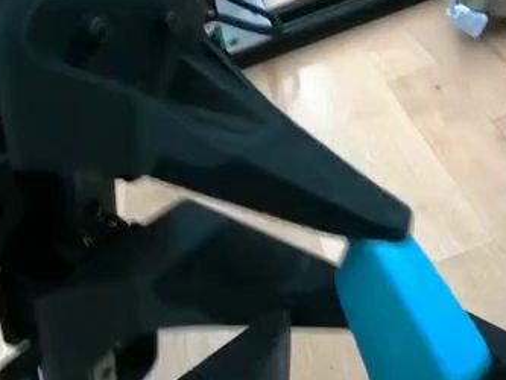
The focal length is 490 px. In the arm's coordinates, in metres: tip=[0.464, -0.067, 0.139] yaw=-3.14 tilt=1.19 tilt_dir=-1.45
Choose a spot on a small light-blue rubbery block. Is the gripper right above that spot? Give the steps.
Small light-blue rubbery block: pixel (426, 356)
Spot straight below the gripper: (366, 329)
Error right in the picture ≈ 0.013 m
Error up in the picture ≈ -0.025 m
Picture right, in the arm's axes = (cos(yaw), sin(yaw)) = (cos(-3.14), sin(-3.14)) = (-1.000, -0.002)
Picture up, in the arm's axes = (-sin(yaw), cos(yaw)) = (0.002, -1.000)
Move = error right · picture right + error up · picture up = 0.013 · (-1.000, -0.002) + (-0.025) · (0.002, -1.000) = (-0.013, 0.025) m
New position = tip + move = (0.464, -0.067) + (-0.013, 0.025) = (0.451, -0.042) m
Length of the move = √((-0.013)² + 0.025²) = 0.028 m
Lined up (within 0.02 m)? 0.028 ≥ 0.02, so no
